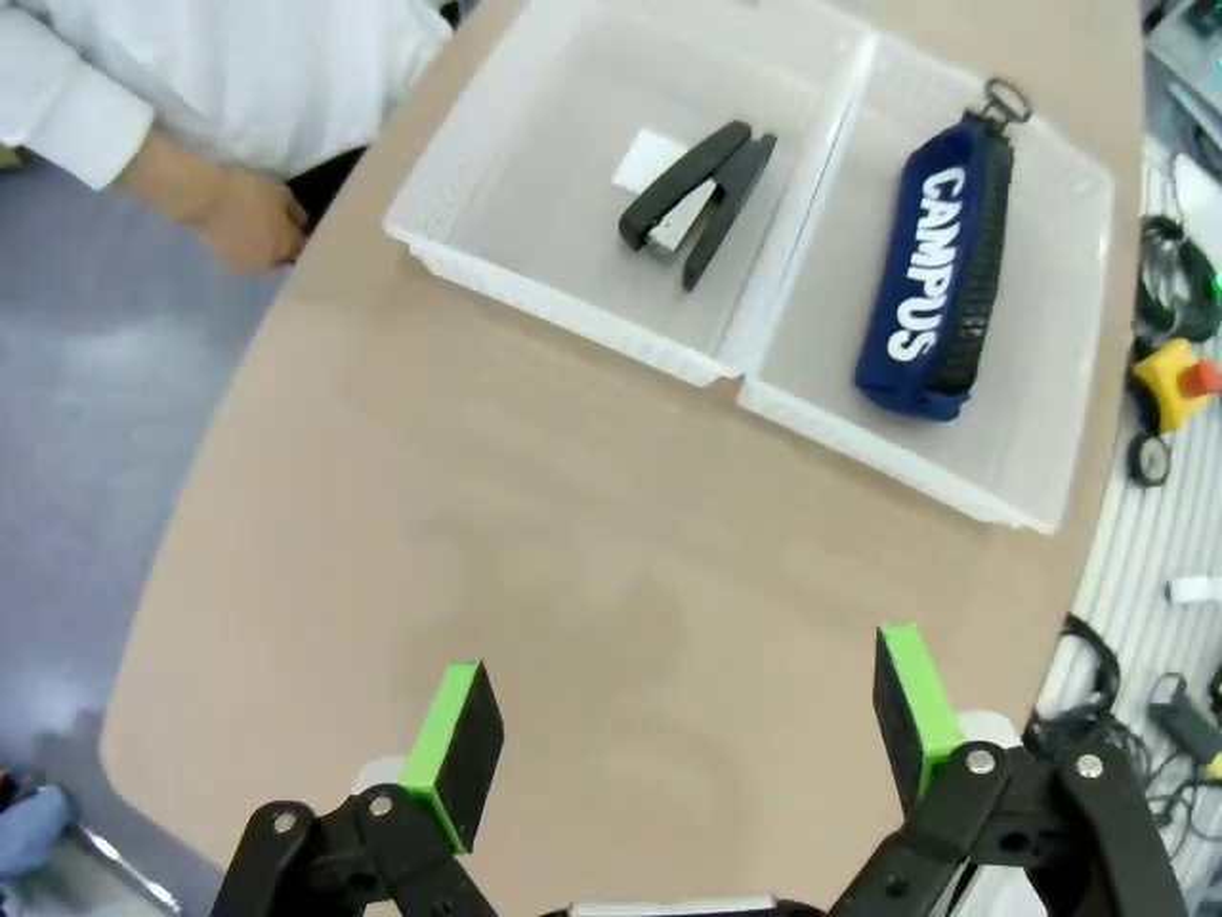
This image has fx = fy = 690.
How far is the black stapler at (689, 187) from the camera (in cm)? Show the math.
Actual size ≈ 5.4 cm
Opposite edges: (664, 172), (736, 216)
Apparent size = √((736 − 664)² + (216 − 172)²) = 84 px
Depth = focal length × actual size / apparent size = 690 × 5.4 / 84 = 44.4 cm
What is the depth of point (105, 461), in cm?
128.2
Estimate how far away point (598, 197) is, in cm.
44.0
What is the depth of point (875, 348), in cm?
42.4
